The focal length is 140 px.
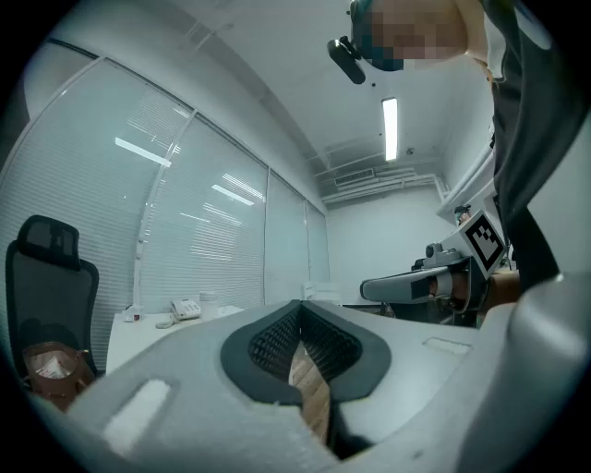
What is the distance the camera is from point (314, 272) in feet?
8.21

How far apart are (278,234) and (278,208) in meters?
0.35

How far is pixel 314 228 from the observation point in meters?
2.80

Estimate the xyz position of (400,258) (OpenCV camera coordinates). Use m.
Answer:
(2.262, 0.513, 2.616)

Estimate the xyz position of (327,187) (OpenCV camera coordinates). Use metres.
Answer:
(0.791, -1.211, 3.450)

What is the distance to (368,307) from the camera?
268.0cm

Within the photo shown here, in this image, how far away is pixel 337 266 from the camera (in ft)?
10.47

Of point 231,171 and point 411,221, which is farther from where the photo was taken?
point 411,221

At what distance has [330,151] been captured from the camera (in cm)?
255.8

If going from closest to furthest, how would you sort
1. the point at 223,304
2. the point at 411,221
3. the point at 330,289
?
the point at 223,304, the point at 330,289, the point at 411,221

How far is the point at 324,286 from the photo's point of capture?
2.00 m

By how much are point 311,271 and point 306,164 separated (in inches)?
86.36

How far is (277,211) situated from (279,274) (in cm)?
81.1

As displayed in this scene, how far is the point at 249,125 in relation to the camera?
1.44 meters

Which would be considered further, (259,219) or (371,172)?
(371,172)

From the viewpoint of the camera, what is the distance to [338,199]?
3.26 meters

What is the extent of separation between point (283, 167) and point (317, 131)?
39.84 inches

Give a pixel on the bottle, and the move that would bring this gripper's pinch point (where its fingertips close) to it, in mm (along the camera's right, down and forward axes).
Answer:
[210,302], offset (-407, 260, 436)
